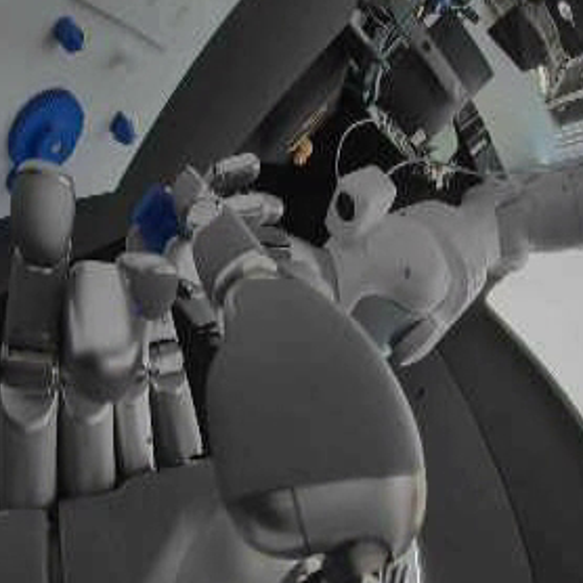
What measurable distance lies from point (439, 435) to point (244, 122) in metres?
2.110

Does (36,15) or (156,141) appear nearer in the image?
(36,15)

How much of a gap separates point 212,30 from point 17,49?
193mm

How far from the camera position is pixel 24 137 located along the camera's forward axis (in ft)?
0.376

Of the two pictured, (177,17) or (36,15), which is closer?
(36,15)

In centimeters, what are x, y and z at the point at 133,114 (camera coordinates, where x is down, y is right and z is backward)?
(-14.3, -14.4, -22.5)

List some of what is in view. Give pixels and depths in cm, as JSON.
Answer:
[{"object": "round blue disc", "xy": [42, 126], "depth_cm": 12.4}]

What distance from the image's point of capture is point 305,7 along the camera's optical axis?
0.349m

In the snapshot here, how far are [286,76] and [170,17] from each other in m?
0.421

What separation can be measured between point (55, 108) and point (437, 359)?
2.540 meters

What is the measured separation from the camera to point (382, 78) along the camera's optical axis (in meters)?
1.148

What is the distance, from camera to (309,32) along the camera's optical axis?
0.440 meters

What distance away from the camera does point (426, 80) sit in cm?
105.6

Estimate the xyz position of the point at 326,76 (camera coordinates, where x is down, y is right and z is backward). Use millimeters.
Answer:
(-821, 213, -1262)

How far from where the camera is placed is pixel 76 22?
0.344 ft

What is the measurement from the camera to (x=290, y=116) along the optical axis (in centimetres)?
133.1

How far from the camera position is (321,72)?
125.6 centimetres

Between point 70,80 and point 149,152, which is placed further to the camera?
point 149,152
